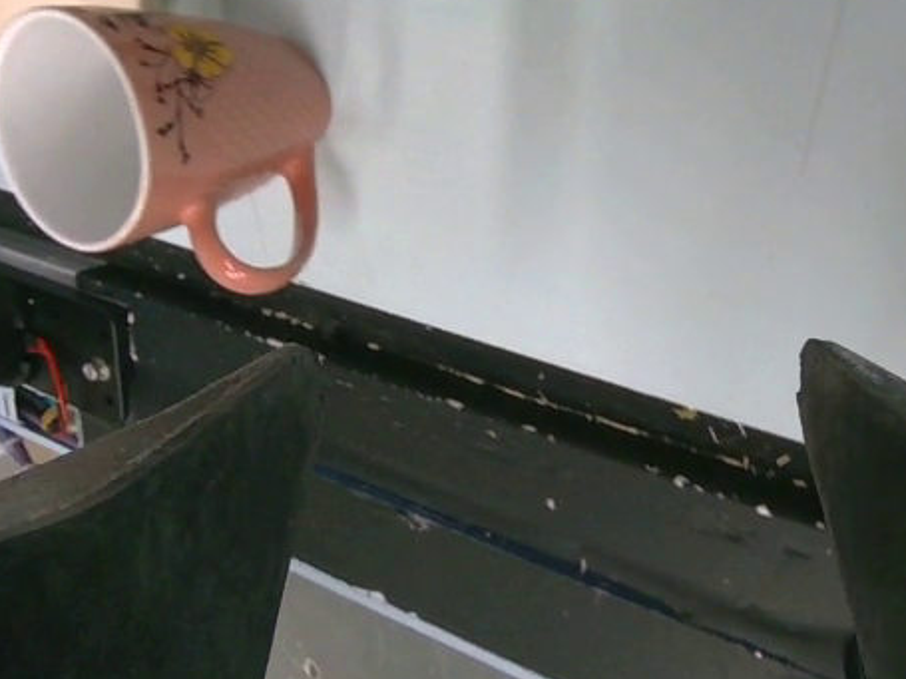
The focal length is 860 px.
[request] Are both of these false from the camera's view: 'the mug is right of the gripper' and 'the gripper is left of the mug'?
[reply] yes
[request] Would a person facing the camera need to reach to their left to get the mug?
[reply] no
